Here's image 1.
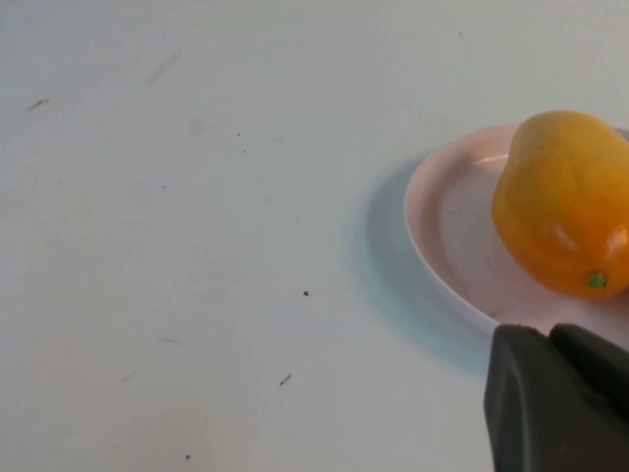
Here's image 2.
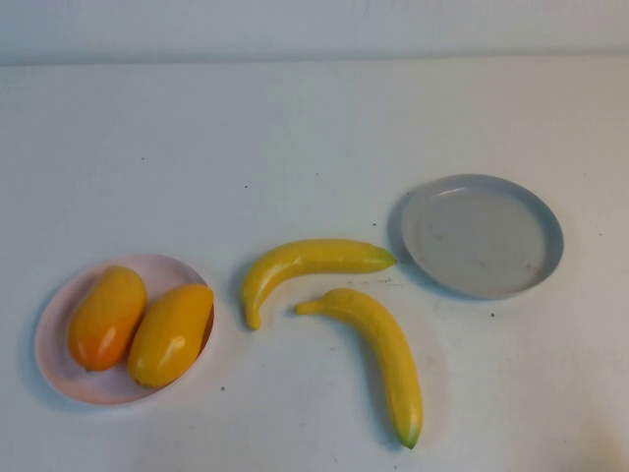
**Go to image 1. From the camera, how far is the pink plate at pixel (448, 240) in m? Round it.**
The pink plate at pixel (448, 240) is at a depth of 0.32 m.

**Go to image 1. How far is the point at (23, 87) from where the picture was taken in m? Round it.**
Along the camera's viewing axis, the point at (23, 87) is 0.45 m out.

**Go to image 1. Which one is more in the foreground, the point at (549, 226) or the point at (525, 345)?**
In the depth comparison of the point at (549, 226) and the point at (525, 345), the closer one is the point at (525, 345).

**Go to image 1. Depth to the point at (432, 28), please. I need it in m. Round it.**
The depth of the point at (432, 28) is 0.53 m.

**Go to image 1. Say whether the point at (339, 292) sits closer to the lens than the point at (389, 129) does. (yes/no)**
Yes

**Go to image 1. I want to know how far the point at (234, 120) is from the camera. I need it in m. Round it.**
The point at (234, 120) sits 0.42 m from the camera.

